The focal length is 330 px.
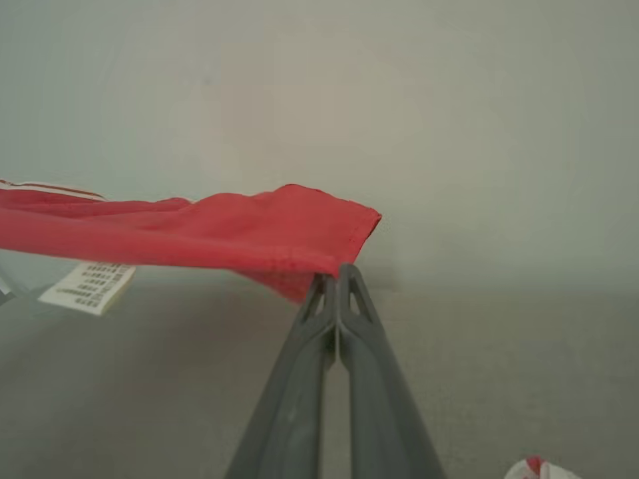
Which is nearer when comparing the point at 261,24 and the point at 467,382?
the point at 467,382

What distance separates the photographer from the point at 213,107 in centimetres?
45.9

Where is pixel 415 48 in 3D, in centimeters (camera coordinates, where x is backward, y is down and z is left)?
(-34.1, -20.8, -10.3)

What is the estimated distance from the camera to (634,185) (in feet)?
1.083

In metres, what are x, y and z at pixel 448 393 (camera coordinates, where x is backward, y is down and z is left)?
(-0.263, 0.129, -0.107)

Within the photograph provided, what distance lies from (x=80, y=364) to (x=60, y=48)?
0.455 meters

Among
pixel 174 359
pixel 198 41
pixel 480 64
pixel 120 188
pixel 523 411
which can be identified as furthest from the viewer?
pixel 120 188

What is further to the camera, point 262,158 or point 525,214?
point 262,158

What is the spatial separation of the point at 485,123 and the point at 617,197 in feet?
0.587

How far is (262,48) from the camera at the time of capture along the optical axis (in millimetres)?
396

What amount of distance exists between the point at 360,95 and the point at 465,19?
0.133 meters

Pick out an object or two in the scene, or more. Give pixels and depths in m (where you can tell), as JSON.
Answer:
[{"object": "garment", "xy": [222, 227]}, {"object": "white label", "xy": [86, 287]}, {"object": "pale wall", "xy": [522, 134], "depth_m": 0.346}]

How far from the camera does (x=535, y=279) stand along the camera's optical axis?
430mm

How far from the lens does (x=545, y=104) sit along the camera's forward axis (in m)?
0.324

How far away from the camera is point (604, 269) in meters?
0.390

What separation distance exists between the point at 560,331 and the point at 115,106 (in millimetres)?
659

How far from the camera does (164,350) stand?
0.379m

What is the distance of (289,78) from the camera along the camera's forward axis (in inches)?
15.91
